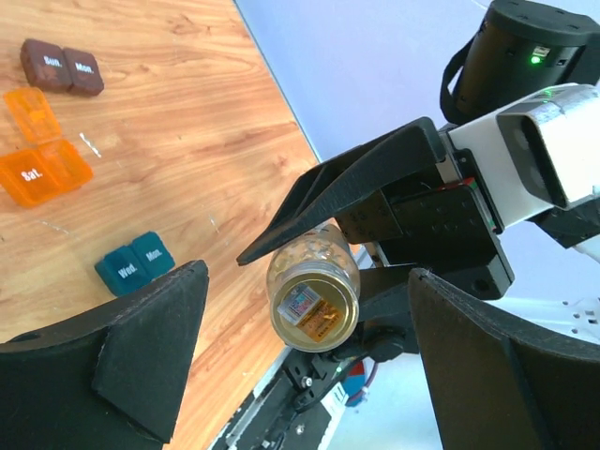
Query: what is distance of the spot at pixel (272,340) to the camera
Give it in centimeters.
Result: 43.6 centimeters.
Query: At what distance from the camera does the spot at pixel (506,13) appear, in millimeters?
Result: 194 millimeters.
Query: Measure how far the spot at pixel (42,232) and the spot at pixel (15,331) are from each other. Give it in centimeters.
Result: 7.6 centimeters.
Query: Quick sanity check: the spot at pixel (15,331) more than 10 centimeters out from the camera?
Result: Yep.
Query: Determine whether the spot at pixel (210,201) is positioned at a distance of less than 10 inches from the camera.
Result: Nope.
